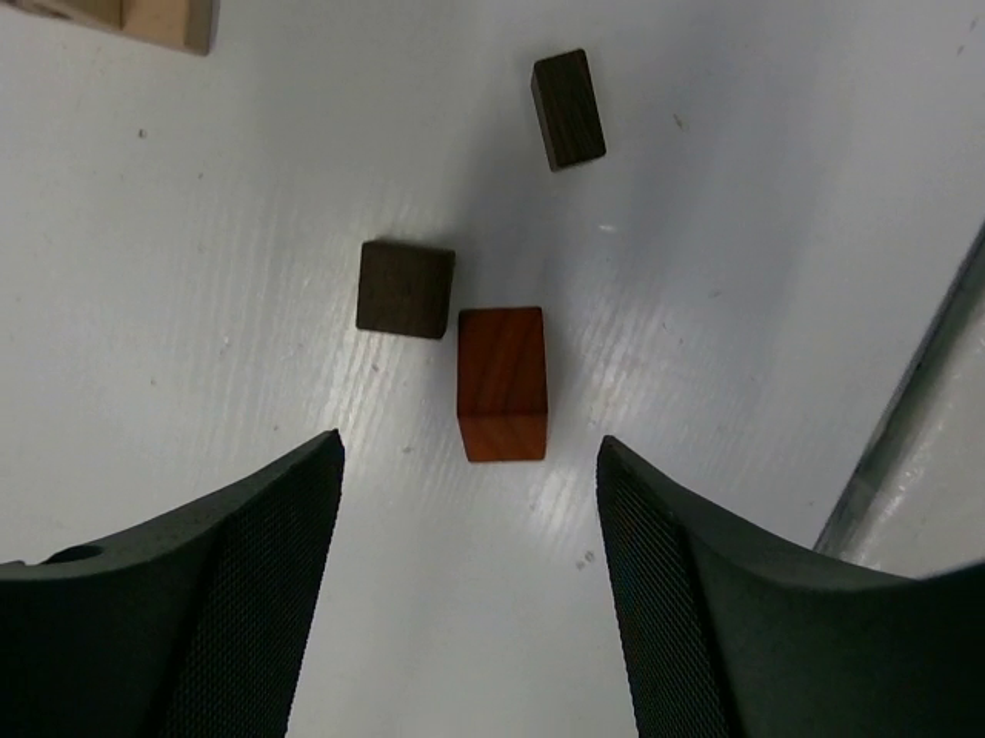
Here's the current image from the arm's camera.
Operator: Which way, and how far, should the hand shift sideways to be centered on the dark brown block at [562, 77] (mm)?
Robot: right: 25 mm
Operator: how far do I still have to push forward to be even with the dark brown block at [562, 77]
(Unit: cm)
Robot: 8.8 cm
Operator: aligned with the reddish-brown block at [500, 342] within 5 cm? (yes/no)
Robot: yes
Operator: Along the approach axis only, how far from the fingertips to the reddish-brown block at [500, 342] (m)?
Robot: 0.060 m
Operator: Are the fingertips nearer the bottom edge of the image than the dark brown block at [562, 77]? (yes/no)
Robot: yes
